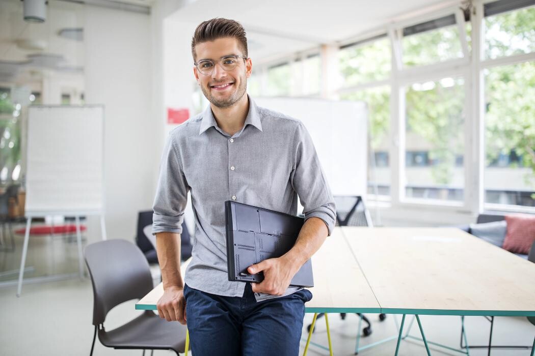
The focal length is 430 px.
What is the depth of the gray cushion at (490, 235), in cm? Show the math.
Endpoints: (468, 230), (506, 230)
Real span ≈ 40.2 cm
Span in the image = 506 - 468 = 38 px
Distance from the camera = focal length * real span / span in the image = 430 * 40.2 / 38 = 454.9 cm
